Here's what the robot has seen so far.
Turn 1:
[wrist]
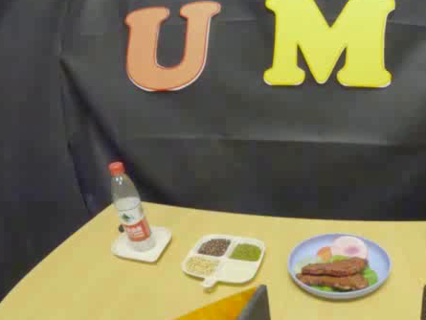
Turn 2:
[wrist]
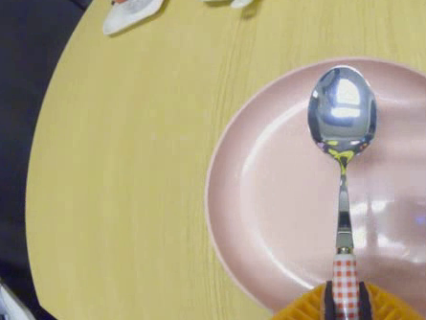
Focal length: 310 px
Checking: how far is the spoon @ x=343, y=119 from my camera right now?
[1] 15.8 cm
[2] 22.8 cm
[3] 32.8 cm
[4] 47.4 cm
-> 1
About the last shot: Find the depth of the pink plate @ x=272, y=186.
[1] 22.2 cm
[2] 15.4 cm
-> 1
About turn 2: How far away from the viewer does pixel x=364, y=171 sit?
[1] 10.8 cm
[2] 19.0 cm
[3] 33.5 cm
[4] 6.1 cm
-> 2
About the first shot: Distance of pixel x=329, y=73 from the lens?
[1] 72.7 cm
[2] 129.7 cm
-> 1
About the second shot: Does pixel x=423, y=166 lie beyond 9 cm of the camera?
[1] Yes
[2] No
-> 1
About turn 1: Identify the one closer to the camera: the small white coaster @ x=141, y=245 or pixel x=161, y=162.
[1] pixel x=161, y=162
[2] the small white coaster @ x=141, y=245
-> 2
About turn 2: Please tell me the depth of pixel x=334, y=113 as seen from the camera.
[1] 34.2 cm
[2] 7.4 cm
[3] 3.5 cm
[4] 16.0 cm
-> 4
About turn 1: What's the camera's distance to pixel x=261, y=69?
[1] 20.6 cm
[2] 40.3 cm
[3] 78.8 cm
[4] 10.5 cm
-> 3
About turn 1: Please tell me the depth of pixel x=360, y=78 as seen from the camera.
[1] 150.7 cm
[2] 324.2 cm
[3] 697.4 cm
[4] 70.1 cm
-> 4
